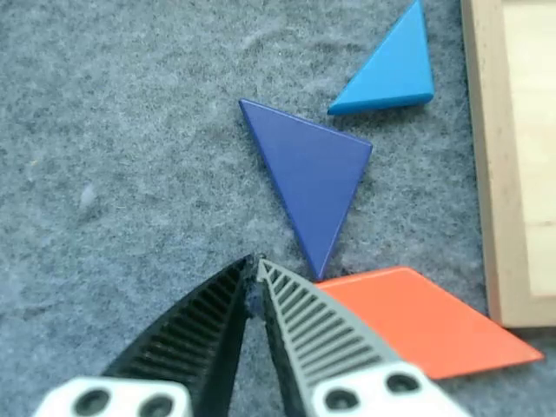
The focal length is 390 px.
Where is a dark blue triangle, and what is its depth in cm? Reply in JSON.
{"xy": [308, 178], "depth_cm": 12.6}
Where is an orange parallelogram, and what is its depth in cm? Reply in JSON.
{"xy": [417, 322], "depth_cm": 11.9}
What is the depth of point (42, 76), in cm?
14.7
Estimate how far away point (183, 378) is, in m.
0.080
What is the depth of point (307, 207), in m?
0.126
